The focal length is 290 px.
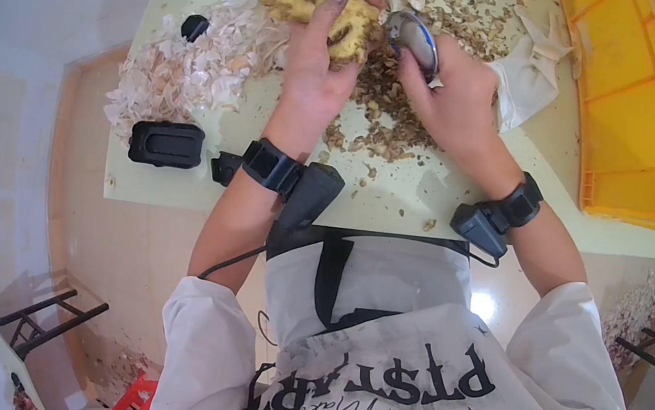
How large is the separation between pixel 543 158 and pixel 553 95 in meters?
0.085

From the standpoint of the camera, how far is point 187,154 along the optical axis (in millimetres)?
319

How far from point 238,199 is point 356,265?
0.243 m

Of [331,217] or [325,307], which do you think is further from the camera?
[325,307]

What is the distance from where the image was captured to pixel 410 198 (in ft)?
1.010

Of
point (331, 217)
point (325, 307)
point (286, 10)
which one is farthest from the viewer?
point (325, 307)

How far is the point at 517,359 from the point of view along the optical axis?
9.22 inches

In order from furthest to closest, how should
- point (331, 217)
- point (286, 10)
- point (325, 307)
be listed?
1. point (325, 307)
2. point (331, 217)
3. point (286, 10)

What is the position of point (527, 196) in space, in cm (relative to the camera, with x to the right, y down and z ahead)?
(18.8, -1.0, 23.0)

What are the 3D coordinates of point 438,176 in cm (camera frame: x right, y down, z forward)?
(12.1, -3.2, 30.4)

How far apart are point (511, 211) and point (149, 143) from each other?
430mm

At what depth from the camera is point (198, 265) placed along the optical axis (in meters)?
0.291

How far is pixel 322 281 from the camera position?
1.414 ft

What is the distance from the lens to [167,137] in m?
0.320

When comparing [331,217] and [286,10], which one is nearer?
[286,10]

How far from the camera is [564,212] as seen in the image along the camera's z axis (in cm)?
28.4

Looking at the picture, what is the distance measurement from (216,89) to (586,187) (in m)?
0.487

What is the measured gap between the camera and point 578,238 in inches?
11.09

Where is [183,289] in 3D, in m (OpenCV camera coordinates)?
(-0.157, 0.088, 0.279)

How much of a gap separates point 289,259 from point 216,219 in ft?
0.728

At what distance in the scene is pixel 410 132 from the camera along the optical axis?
11.94 inches

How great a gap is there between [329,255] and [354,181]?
0.178 m
